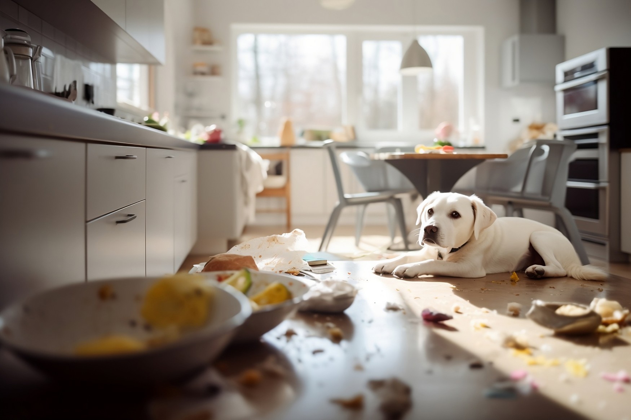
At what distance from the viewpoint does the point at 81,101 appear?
121 inches

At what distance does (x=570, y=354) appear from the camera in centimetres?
64

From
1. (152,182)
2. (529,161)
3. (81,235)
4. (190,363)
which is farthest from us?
(529,161)

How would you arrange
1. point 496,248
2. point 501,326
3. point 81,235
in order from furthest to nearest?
1. point 496,248
2. point 81,235
3. point 501,326

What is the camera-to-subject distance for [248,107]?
23.6ft

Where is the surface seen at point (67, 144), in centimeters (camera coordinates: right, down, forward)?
(-54, -14, 115)

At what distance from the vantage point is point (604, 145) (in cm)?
421

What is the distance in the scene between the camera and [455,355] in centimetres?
62

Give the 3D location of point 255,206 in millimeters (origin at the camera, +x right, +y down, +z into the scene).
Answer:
(-712, -40, 6145)

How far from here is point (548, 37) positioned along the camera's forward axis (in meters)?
6.56

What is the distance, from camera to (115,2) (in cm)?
244

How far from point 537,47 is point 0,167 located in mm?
6884

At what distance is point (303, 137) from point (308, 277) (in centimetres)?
608

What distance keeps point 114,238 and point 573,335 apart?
1.35 m

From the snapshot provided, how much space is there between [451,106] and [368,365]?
23.5 feet

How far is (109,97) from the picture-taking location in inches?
145

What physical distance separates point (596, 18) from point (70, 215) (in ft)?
20.9

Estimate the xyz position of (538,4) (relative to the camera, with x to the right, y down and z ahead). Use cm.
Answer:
(290, -268, 679)

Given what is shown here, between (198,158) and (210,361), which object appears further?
(198,158)

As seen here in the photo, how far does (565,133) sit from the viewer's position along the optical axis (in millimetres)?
4867

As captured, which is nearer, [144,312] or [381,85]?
[144,312]

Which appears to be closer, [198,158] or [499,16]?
[198,158]

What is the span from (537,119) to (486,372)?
7122 mm
